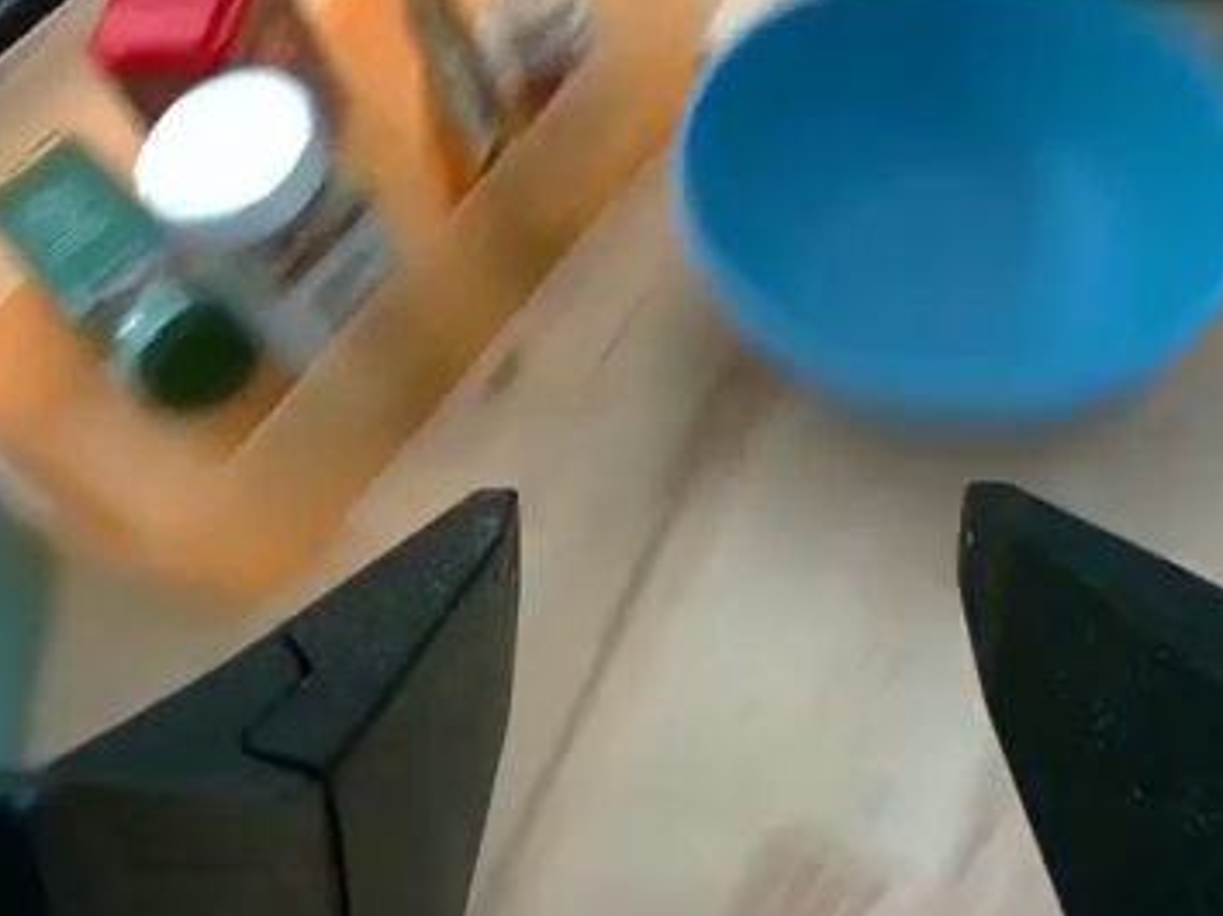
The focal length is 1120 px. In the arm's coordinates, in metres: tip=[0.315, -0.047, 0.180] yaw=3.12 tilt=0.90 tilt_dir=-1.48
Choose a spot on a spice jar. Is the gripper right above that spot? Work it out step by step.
Spice jar: at (278, 236)
Spot straight below the gripper: (794, 817)
Error right in the picture ~ -0.117 m
Error up in the picture ~ 0.124 m
Picture right, in the arm's axes = (cos(yaw), sin(yaw)) = (cos(3.12), sin(3.12)) = (-1.000, 0.022)
Picture up, in the arm's axes = (-sin(yaw), cos(yaw)) = (-0.022, -1.000)
Move = error right * picture right + error up * picture up = -0.117 * (-1.000, 0.022) + 0.124 * (-0.022, -1.000) = (0.114, -0.127) m
New position = tip + move = (0.315, -0.047) + (0.114, -0.127) = (0.429, -0.174) m
Length of the move = sqrt(0.114**2 + (-0.127)**2) = 0.171 m
Lined up (within 0.02 m)? 0.171 >= 0.02, so no
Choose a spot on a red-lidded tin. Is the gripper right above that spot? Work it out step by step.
Red-lidded tin: at (202, 15)
Spot straight below the gripper: (794, 817)
Error right in the picture ~ -0.165 m
Error up in the picture ~ 0.220 m
Picture right, in the arm's axes = (cos(yaw), sin(yaw)) = (cos(3.12), sin(3.12)) = (-1.000, 0.022)
Picture up, in the arm's axes = (-sin(yaw), cos(yaw)) = (-0.022, -1.000)
Move = error right * picture right + error up * picture up = -0.165 * (-1.000, 0.022) + 0.220 * (-0.022, -1.000) = (0.160, -0.224) m
New position = tip + move = (0.315, -0.047) + (0.160, -0.224) = (0.475, -0.271) m
Length of the move = sqrt(0.160**2 + (-0.224)**2) = 0.275 m
Lined up (within 0.02 m)? 0.275 >= 0.02, so no
